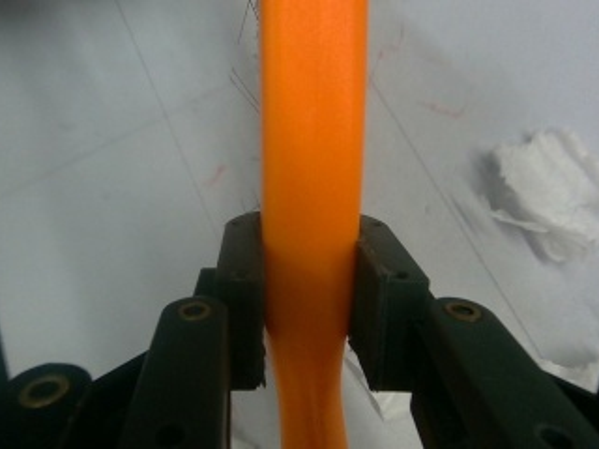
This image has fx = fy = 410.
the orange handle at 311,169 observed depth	8 cm
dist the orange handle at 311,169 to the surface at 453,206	11 cm
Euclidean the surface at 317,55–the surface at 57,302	16 cm
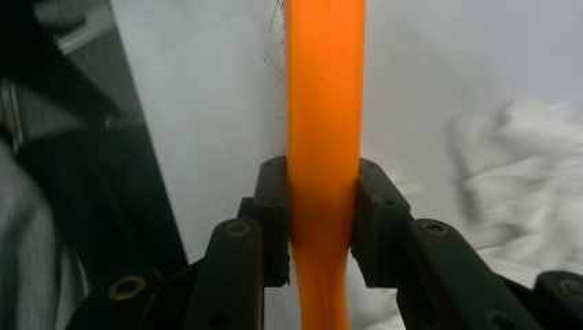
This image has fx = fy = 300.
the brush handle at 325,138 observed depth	8 cm
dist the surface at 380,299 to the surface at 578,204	12 cm
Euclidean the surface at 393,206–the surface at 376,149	12 cm
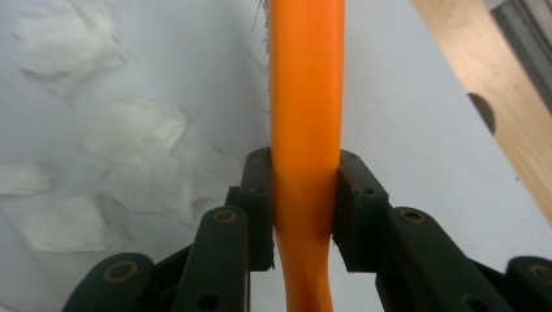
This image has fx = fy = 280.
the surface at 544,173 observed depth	27 cm
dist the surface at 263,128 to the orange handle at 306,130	10 cm
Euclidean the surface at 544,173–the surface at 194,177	33 cm
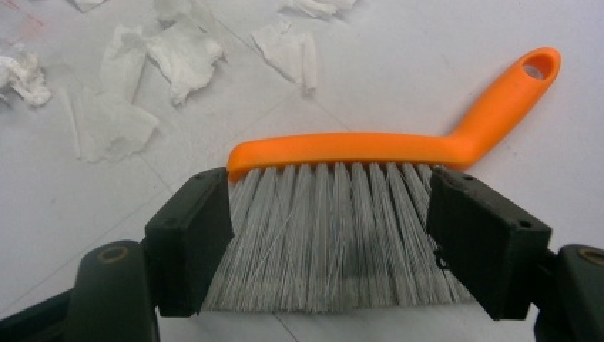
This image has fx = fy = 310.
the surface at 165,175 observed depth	16 cm
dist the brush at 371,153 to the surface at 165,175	10 cm
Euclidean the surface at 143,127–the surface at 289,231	11 cm
